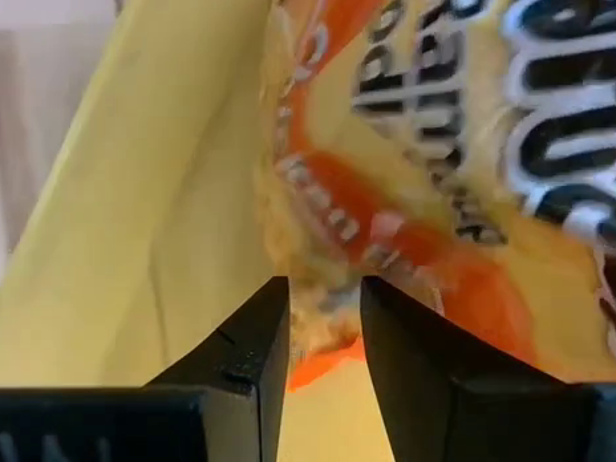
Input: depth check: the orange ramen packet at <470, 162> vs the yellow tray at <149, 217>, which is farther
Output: The yellow tray
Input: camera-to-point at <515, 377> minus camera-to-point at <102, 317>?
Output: Around -75mm
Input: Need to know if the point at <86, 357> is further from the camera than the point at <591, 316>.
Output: Yes
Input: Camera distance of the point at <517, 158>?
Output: Around 62mm
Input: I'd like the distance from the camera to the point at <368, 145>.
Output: Around 79mm
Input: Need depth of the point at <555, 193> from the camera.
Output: Around 60mm
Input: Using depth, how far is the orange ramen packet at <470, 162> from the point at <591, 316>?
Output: Around 28mm
